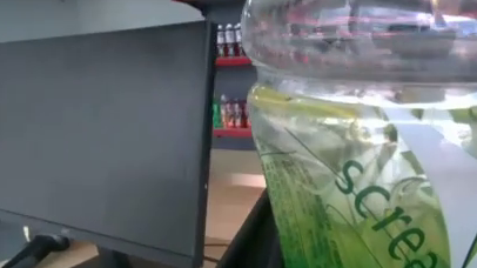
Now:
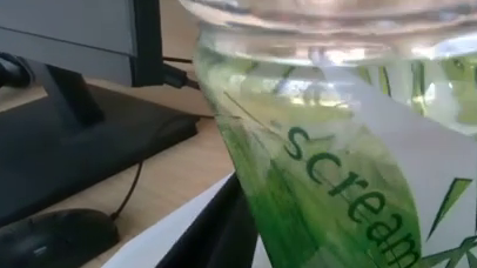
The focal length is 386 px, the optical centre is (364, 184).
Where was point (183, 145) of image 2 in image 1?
out of view
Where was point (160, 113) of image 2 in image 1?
out of view
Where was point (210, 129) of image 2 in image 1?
out of view
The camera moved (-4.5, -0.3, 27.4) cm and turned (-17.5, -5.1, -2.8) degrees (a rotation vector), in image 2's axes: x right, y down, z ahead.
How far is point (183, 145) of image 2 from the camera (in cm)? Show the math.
Match in image 1: out of view, so can't triangulate
Depth ≈ 32.2 cm
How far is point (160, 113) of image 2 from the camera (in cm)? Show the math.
Match in image 1: out of view, so can't triangulate
Depth ≈ 34.8 cm
